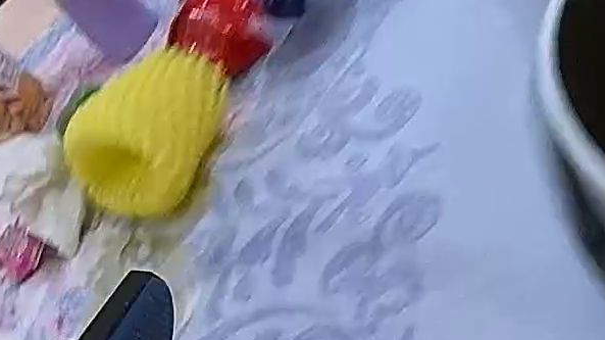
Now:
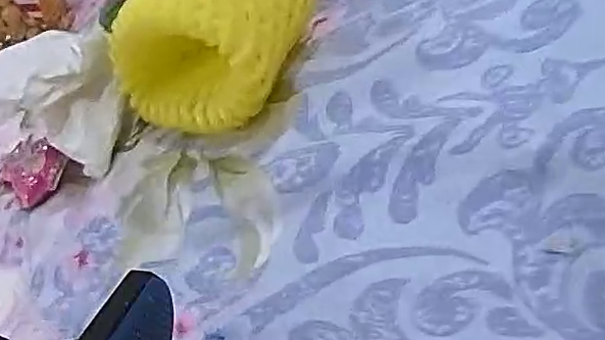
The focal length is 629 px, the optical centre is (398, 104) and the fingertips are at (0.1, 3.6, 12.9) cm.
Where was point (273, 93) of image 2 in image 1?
[194, 183]
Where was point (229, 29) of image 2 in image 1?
[148, 138]
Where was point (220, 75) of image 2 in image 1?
[148, 174]
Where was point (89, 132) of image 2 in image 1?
[59, 219]
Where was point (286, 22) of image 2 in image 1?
[197, 126]
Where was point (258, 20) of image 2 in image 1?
[172, 128]
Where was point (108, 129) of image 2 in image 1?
[75, 214]
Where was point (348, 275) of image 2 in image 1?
[241, 329]
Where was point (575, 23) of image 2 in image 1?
[416, 114]
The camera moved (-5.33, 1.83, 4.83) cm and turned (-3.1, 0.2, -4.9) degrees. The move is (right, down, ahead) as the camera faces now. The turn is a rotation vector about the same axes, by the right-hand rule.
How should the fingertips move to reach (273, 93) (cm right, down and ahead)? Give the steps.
Same point in image 1: (194, 183)
Lens distortion: too large to triangulate
Depth by eye ≈ 26.3 cm
Right of the camera = (x - centre x) * depth / focal length = (273 - 398) * 26.3 / 629 = -5.2 cm
Down from the camera = (y - centre y) * depth / focal length = (93 - 104) * 26.3 / 629 = -0.5 cm
From the fingertips = (right, down, depth) - fingertips = (-5.2, -0.5, 26.3) - (0.1, 3.6, 12.9) = (-5.3, -4.1, 13.4) cm
Would closing now pinch that exact spot? no
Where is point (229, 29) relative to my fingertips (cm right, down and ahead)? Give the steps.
Same point in image 1: (148, 138)
Lens distortion: too large to triangulate
Depth by eye ≈ 22.5 cm
Right of the camera ≈ -6.2 cm
Down from the camera ≈ -2.8 cm
From the fingertips = (right, down, depth) - fingertips = (-6.2, -2.8, 22.5) - (0.1, 3.6, 12.9) = (-6.3, -6.4, 9.6) cm
Would closing now pinch that exact spot? no
